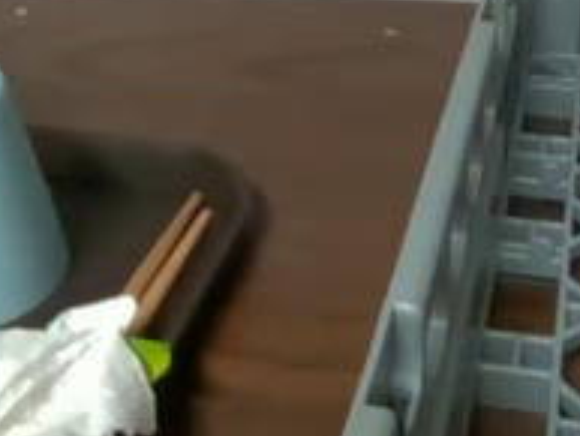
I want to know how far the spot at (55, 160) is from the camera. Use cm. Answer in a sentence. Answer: The spot at (55, 160) sits about 45.7 centimeters away.
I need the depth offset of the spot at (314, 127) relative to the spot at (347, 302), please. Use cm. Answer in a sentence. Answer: It's 10.6 centimeters farther away.
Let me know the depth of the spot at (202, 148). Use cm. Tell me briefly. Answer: 45.3 centimeters, roughly.
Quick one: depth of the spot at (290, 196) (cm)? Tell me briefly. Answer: Estimated at 43.4 centimeters.
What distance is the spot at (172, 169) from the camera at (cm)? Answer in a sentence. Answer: The spot at (172, 169) sits about 44.4 centimeters away.
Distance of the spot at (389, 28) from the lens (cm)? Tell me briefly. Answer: Estimated at 57.1 centimeters.
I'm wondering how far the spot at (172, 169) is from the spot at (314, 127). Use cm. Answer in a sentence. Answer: I get 7.6 centimeters.
